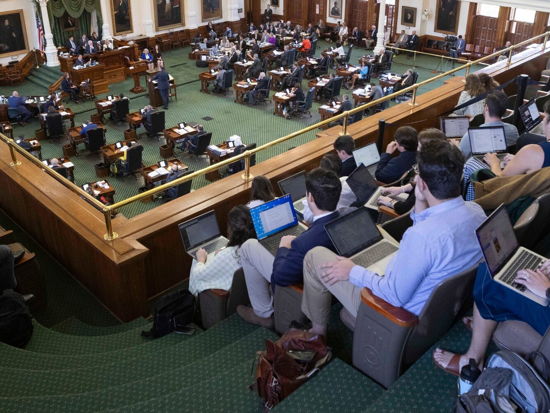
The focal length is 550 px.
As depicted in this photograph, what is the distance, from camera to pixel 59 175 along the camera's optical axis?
14.2ft

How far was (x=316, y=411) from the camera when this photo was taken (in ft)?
8.80

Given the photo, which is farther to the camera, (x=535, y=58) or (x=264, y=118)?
(x=264, y=118)

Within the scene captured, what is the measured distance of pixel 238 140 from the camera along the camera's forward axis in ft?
31.3

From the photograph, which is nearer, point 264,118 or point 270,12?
point 264,118

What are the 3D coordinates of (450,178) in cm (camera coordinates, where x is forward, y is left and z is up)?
(234, -75, 13)

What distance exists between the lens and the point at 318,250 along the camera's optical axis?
2.98 m

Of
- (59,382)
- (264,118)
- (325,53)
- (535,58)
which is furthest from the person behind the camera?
(325,53)

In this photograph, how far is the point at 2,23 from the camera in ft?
53.4

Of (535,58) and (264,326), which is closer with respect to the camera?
(264,326)

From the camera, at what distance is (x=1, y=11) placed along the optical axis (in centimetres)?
1614

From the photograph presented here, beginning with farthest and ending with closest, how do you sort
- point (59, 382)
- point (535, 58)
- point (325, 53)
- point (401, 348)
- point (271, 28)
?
1. point (271, 28)
2. point (325, 53)
3. point (535, 58)
4. point (59, 382)
5. point (401, 348)

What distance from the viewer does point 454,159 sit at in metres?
2.34

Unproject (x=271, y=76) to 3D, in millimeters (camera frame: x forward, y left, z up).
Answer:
(14315, 102, 3513)

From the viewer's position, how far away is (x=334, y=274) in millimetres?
2785

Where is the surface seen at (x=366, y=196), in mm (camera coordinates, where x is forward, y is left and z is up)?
(4307, -718, 96)

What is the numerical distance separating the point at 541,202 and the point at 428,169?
3.37ft

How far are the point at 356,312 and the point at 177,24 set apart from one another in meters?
19.0

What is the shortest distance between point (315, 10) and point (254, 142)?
472 inches

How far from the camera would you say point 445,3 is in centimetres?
1761

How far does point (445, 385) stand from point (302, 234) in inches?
40.7

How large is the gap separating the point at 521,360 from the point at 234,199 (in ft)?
9.35

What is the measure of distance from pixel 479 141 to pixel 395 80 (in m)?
8.54
